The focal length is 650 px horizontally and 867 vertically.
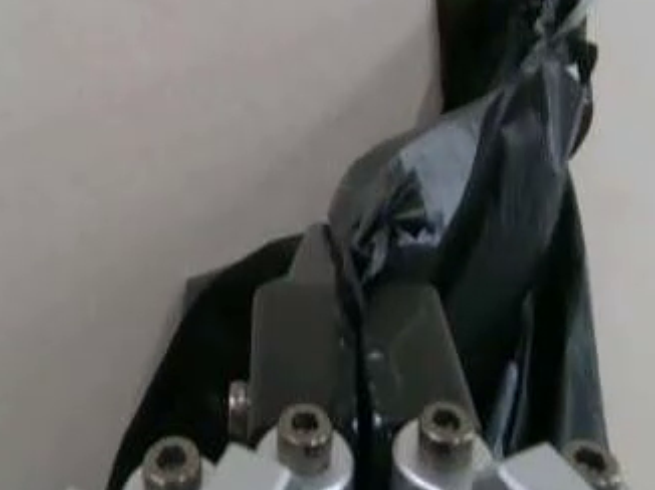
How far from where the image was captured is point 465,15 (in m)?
0.27

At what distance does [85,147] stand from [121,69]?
2.6 centimetres

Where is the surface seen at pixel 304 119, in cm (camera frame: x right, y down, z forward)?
(-1.0, -3.9, 27.0)

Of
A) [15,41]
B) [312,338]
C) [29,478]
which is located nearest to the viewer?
[312,338]

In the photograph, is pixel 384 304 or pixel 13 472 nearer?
pixel 384 304

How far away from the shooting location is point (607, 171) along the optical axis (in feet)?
1.13

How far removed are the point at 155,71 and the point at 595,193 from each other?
0.751 feet

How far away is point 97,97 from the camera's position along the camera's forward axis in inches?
9.24

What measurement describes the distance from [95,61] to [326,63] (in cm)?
9.0

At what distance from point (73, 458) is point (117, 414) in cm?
2.5

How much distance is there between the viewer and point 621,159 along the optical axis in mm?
346

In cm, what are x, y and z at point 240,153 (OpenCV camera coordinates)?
(-3.6, -2.8, 26.4)

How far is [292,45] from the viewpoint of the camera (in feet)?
0.84

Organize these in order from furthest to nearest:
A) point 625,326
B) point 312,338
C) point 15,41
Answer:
point 625,326
point 15,41
point 312,338

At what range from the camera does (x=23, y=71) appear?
222 mm

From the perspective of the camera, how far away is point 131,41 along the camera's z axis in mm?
233

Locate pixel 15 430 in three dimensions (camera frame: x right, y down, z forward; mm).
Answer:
(-132, 59, 265)

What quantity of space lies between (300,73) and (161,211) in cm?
6.9

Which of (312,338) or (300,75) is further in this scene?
(300,75)

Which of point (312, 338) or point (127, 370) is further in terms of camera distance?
point (127, 370)

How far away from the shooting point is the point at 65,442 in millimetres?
277

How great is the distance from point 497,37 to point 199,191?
12.8 cm

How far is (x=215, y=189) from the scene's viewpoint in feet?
0.87
